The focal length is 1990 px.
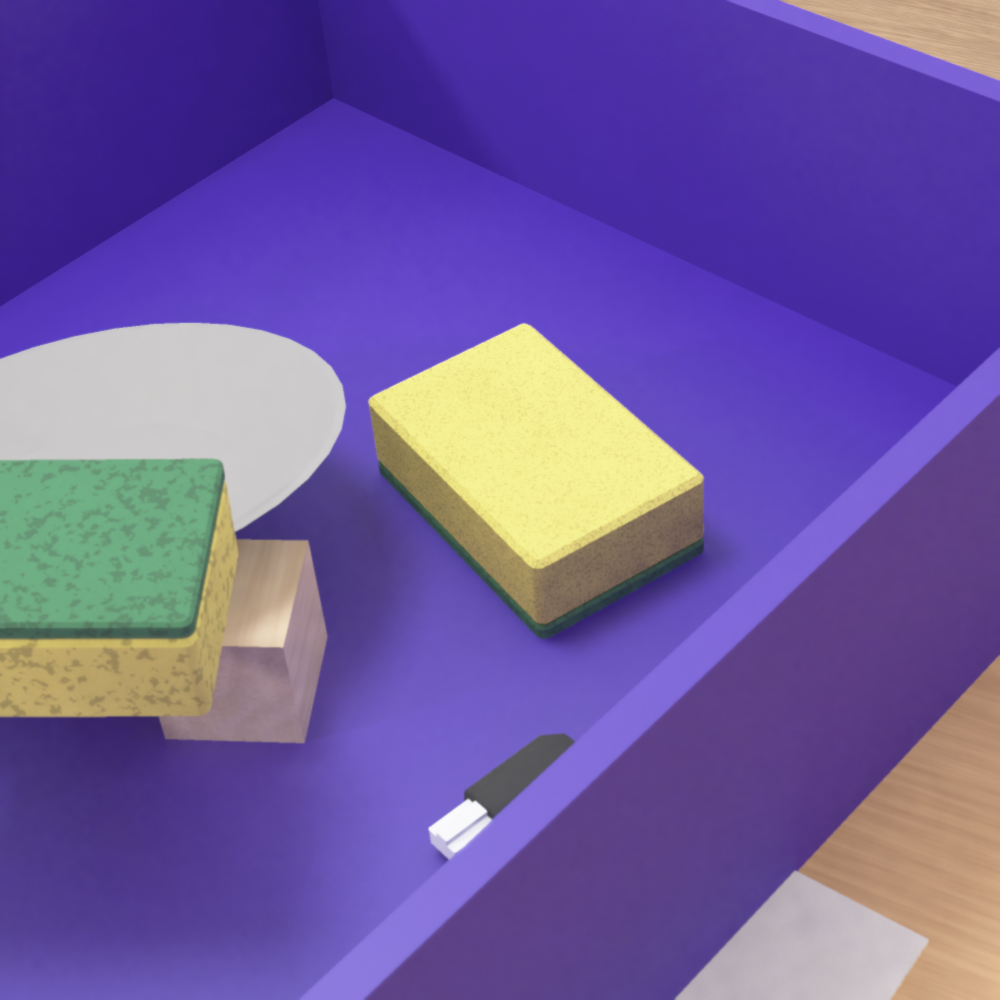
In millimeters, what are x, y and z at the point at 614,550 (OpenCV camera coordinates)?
(35, 16, 614)

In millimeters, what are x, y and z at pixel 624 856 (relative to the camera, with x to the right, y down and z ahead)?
(29, 83, 463)

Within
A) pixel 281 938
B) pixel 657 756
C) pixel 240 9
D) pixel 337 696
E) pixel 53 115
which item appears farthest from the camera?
pixel 240 9

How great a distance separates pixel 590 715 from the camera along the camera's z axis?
0.598 meters

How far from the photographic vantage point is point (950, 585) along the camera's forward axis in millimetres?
548

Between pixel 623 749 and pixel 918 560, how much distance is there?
123mm

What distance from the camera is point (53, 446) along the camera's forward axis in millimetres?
657

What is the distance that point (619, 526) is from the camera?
609 mm

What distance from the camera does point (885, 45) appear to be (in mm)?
637

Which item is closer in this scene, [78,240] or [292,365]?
[292,365]

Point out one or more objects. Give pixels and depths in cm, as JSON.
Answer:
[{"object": "sponge", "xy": [538, 478], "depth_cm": 62.4}]

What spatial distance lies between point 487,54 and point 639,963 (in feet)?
1.301

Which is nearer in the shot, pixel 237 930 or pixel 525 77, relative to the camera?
pixel 237 930

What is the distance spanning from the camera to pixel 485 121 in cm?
79.2

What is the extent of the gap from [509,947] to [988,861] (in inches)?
6.95

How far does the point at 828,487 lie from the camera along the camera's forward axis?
0.661 metres

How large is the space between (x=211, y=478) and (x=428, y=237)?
279mm

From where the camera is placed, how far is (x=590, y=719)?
1.959 feet
